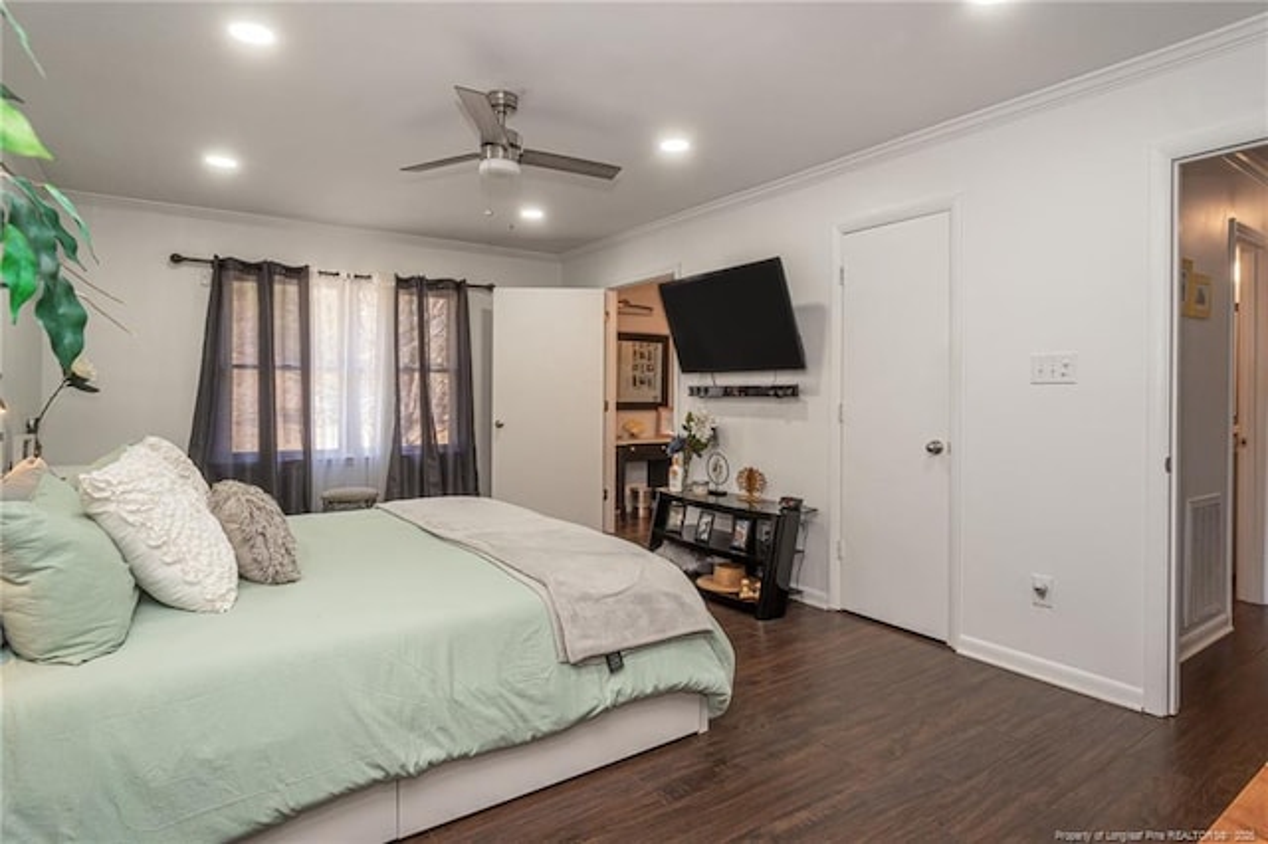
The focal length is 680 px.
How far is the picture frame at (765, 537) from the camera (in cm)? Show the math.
Edges: (765, 520), (765, 555)
Physical size: about 19.9 cm
Size in the image = 555 - 520 = 35 px
Distance = focal length * physical size / size in the image = 680 * 19.9 / 35 = 386.6 cm
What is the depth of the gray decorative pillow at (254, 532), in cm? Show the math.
Edges: (233, 480), (277, 585)
Physical size: about 36.1 cm
Size in the image = sqrt((277 - 233)^2 + (585 - 480)^2) = 114 px
Distance = focal length * physical size / size in the image = 680 * 36.1 / 114 = 215.3 cm
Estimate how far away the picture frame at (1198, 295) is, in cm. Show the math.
Edges: (1198, 272), (1196, 319)
Physical size: about 22.3 cm
Size in the image = sqrt((1198 - 1196)^2 + (319 - 272)^2) = 47 px
Distance = focal length * physical size / size in the image = 680 * 22.3 / 47 = 322.6 cm
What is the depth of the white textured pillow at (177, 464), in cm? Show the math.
Edges: (143, 438), (210, 493)
Physical size: about 31.0 cm
Size in the image = sqrt((210 - 143)^2 + (493 - 438)^2) = 87 px
Distance = focal length * physical size / size in the image = 680 * 31.0 / 87 = 242.3 cm
